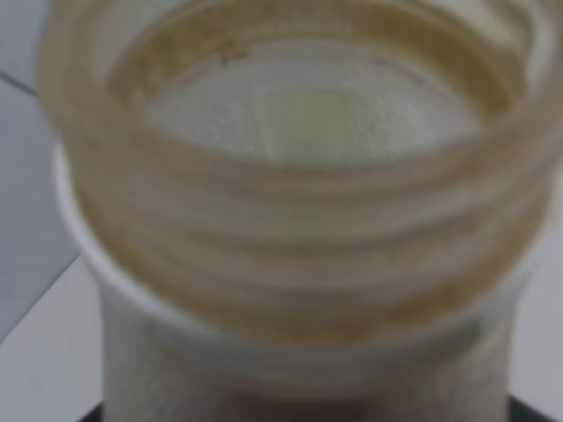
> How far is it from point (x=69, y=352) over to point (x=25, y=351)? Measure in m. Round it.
Close to 0.07 m.
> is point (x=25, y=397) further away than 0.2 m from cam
Yes
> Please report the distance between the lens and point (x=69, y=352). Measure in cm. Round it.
Looks like 39 cm.
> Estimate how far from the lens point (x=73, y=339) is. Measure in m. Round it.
The camera is 0.40 m from point (x=73, y=339).
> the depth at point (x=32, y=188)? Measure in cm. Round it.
It's roughly 43 cm from the lens.
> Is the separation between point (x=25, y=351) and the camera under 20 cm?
No
